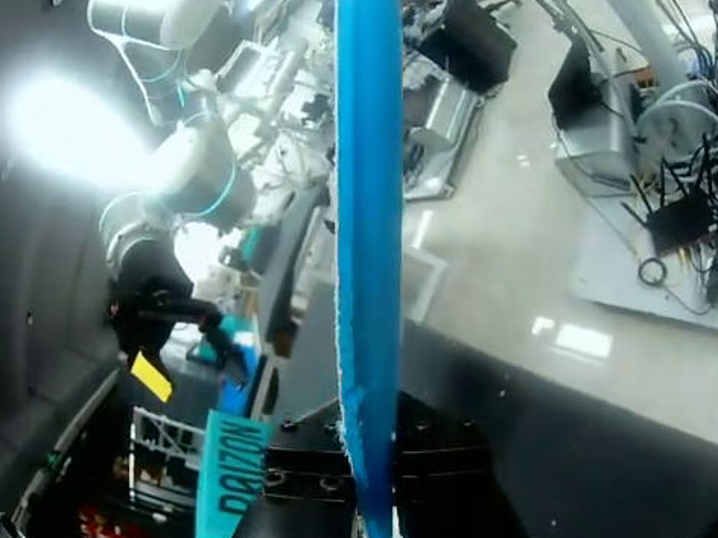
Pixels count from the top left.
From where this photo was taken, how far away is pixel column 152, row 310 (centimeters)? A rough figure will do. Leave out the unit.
26
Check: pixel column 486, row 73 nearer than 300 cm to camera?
yes
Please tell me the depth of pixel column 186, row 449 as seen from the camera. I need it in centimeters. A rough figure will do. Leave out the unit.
316
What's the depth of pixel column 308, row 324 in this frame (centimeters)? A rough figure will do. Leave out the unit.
70
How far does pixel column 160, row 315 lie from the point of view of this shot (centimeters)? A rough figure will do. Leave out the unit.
27
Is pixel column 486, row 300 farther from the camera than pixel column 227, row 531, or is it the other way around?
pixel column 486, row 300
